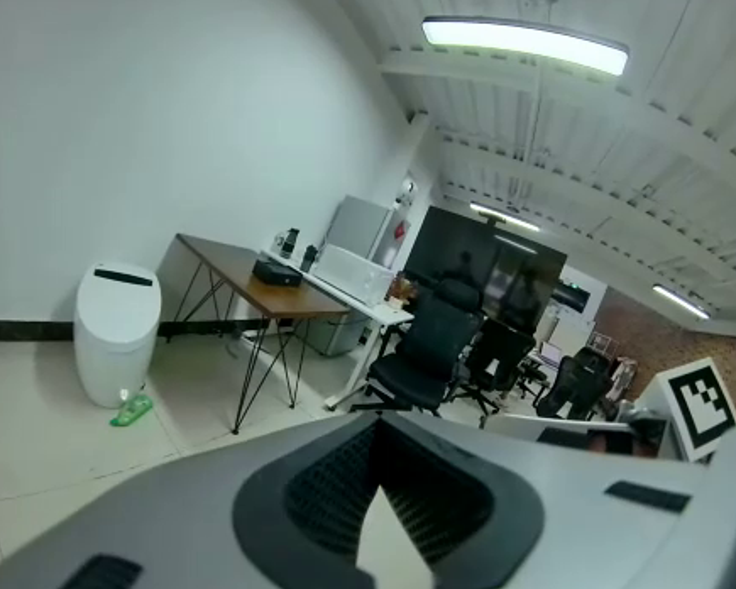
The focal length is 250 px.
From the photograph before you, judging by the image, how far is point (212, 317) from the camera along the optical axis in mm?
1785

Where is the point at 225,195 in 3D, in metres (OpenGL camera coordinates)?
(-0.932, 0.642, -1.487)

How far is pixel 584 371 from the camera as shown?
1.781m

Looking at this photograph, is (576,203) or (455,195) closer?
(576,203)

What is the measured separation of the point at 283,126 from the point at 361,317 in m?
1.811

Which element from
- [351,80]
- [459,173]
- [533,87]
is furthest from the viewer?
[459,173]

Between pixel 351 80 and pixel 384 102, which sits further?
pixel 384 102

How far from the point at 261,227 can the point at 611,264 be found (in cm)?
546.5

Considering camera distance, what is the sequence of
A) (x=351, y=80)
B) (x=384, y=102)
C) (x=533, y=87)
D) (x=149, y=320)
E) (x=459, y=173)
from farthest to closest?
1. (x=459, y=173)
2. (x=384, y=102)
3. (x=351, y=80)
4. (x=533, y=87)
5. (x=149, y=320)

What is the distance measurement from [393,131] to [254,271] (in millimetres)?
2325

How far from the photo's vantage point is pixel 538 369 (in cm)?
355.6

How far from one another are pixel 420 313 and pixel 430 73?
2.048 metres

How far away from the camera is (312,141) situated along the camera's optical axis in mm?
1816

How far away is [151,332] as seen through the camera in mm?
926

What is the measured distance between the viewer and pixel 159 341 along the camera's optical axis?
1.432 metres

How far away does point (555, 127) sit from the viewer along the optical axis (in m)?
1.823

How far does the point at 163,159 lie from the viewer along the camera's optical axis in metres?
1.065

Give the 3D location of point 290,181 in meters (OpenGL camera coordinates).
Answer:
(-0.611, 0.877, -1.854)

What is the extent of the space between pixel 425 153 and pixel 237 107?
2377 millimetres

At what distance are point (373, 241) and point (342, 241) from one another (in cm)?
30.6

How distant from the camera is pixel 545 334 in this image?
4662 mm

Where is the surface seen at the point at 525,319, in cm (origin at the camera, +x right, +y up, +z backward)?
(121.4, -19.7, -179.4)

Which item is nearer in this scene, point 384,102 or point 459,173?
point 384,102
